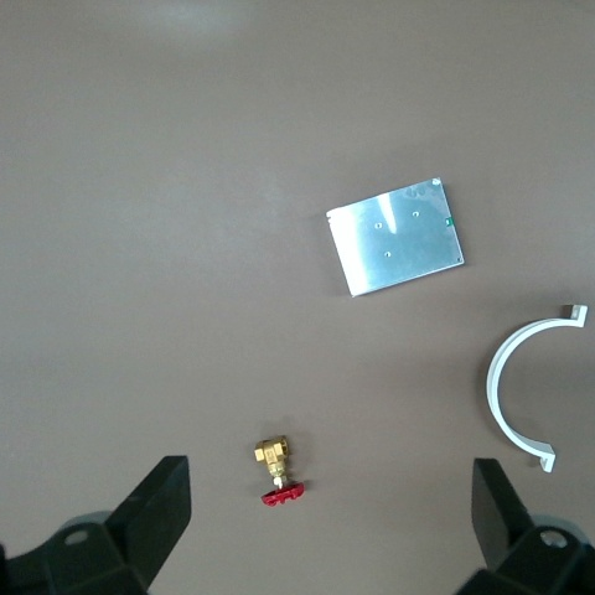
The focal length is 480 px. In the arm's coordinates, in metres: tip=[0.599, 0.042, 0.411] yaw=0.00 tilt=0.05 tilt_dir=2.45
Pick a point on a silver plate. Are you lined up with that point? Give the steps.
Silver plate: pixel (394, 236)
Spot straight below the gripper: (367, 335)
Offset right in the image ~ 0.034 m
Offset up in the image ~ 0.115 m
Image right, in the arm's axes = (cos(yaw), sin(yaw)) = (cos(0.00), sin(0.00)) = (1.000, 0.000)
Image up, in the arm's axes = (-sin(yaw), cos(yaw)) = (0.000, 1.000)
Move = offset right * image right + offset up * image up = 0.034 * (1.000, 0.000) + 0.115 * (0.000, 1.000) = (0.034, 0.115) m
Target = tip + move = (0.599, 0.042) + (0.034, 0.115) = (0.633, 0.157) m
Distance to move = sqrt(0.034**2 + 0.115**2) = 0.120 m
Lined up (within 0.02 m)? 0.120 >= 0.02, so no
